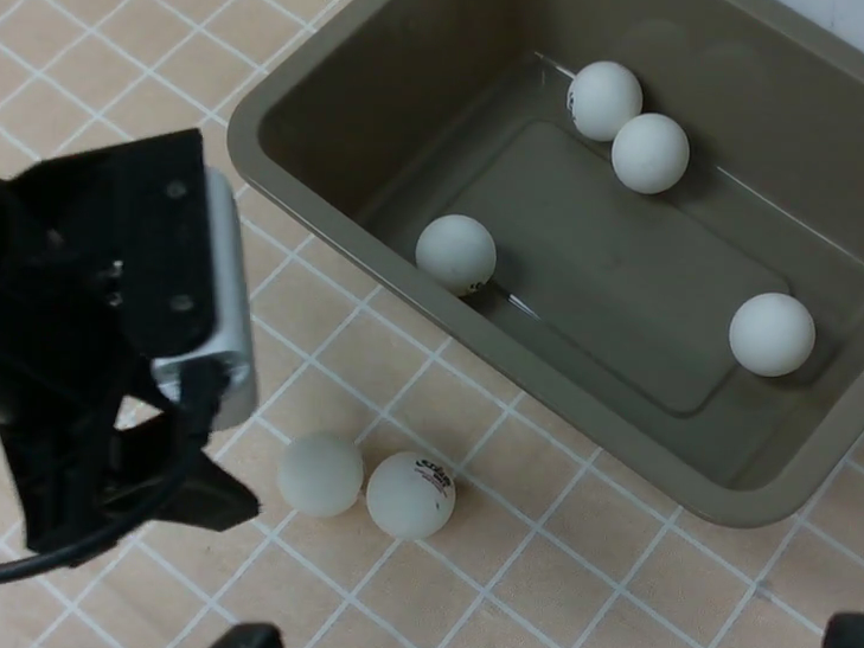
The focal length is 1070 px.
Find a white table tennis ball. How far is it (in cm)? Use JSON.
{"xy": [409, 494], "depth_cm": 47.2}
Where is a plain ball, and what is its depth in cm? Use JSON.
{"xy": [652, 147], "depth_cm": 54.8}
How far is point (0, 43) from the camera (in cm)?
61.6
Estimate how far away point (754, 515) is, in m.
0.415
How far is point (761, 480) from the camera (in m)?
0.469
